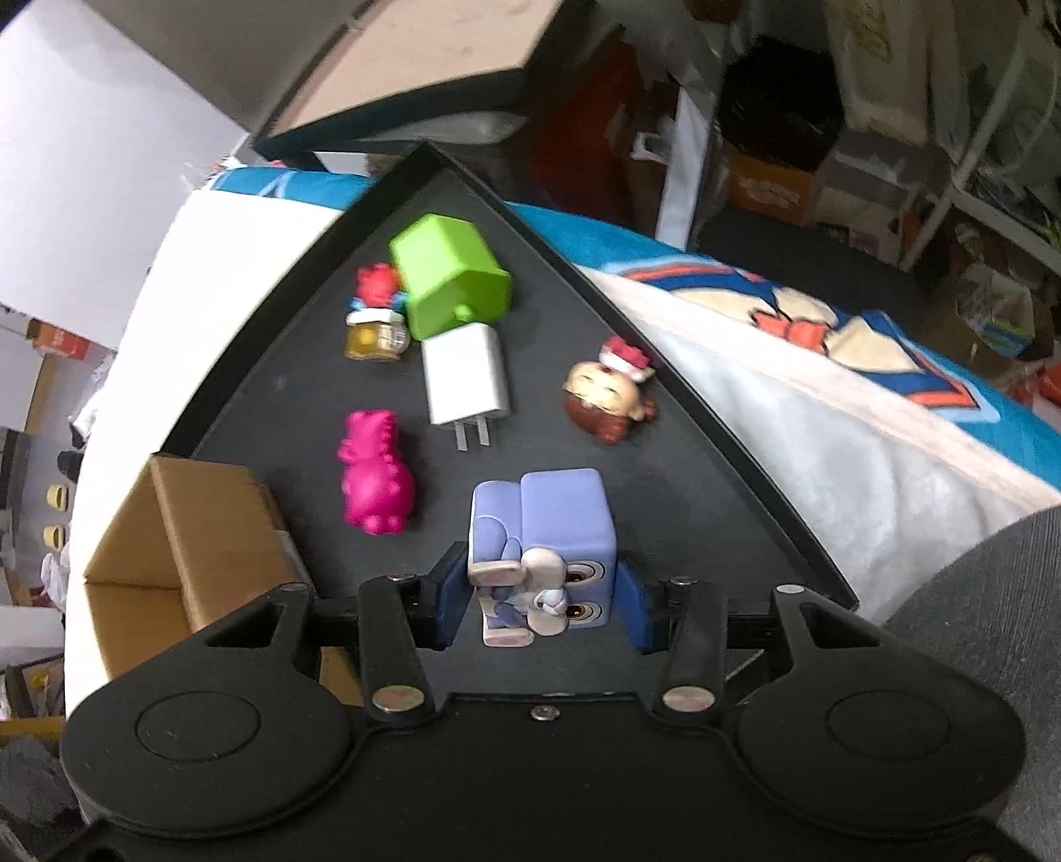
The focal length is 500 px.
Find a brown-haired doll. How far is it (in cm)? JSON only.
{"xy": [602, 402], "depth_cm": 20.8}
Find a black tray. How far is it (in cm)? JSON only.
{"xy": [694, 507], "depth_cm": 21.7}
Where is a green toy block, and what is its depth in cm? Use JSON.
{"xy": [455, 282], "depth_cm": 22.3}
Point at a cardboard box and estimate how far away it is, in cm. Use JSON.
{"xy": [193, 543], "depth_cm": 20.1}
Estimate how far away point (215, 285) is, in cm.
36.9
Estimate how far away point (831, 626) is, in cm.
7.3
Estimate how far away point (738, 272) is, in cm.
24.7
